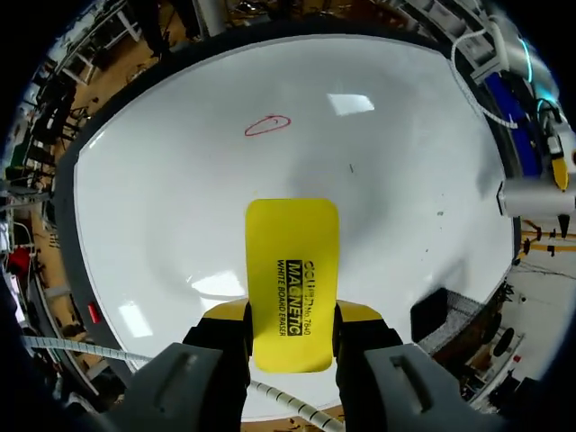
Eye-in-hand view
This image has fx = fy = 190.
The image puts the surface at (372, 130) at a depth of 19.7cm.
As the crow flies, the surface at (334, 180) to the surface at (319, 304) is 13.9cm.
Checking the surface at (319, 304) against the surface at (334, 180), the one with less depth is the surface at (319, 304).
Taking depth into account, the surface at (197, 114) and the surface at (372, 130) are 21.5cm apart.
The surface at (197, 114) is at a depth of 18.7cm.
